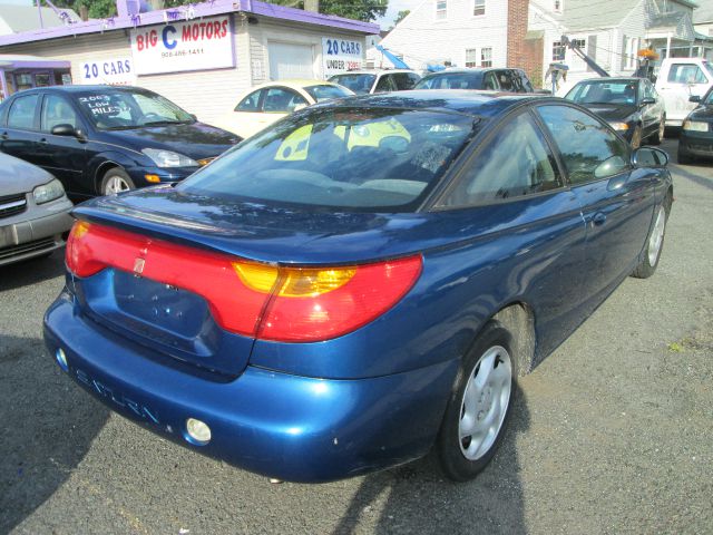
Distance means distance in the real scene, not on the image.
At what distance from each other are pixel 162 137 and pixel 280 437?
556 centimetres

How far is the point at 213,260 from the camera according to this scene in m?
2.05

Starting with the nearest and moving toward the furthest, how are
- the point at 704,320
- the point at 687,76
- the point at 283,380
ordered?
the point at 283,380 → the point at 704,320 → the point at 687,76

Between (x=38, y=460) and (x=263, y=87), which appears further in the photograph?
(x=263, y=87)

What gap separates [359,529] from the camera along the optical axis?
92.5 inches

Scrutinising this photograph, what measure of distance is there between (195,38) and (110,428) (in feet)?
47.7

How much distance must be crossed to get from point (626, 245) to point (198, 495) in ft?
9.67

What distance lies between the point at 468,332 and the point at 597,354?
1.88 m

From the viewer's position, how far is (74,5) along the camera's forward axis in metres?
59.8

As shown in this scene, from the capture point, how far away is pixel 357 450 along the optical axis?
2018 millimetres

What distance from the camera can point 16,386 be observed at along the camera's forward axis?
11.2ft

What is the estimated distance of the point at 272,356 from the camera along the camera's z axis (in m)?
1.98

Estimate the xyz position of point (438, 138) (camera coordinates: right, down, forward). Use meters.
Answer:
(0.37, -0.58, 2.83)

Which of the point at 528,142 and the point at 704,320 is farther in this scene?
the point at 704,320

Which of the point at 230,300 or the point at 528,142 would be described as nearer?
the point at 230,300

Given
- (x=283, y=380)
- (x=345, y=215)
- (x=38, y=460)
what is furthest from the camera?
(x=38, y=460)

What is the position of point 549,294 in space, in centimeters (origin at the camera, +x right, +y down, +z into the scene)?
(91, 13, 294)

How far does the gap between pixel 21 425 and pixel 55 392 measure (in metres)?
0.31

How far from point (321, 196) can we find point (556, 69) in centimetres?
2320

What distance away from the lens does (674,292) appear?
490 cm

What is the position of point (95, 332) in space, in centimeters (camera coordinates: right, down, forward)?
(-104, 26, 249)

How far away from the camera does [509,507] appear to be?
247cm

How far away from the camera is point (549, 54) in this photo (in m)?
32.1
